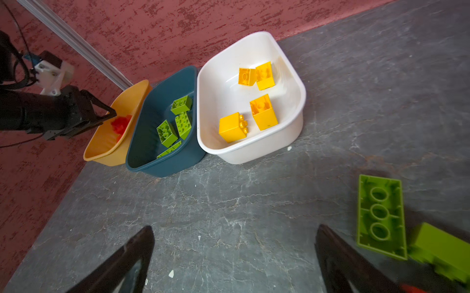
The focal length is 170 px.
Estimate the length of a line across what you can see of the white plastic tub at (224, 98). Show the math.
Actual size ≈ 16.4 cm
Edges: (197, 133), (296, 72)
Size in pixels = √((296 − 197)² + (133 − 72)²) = 116 px
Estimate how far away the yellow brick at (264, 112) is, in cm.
25.1
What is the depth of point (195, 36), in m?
0.48
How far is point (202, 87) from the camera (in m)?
0.34
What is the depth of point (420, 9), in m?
0.26
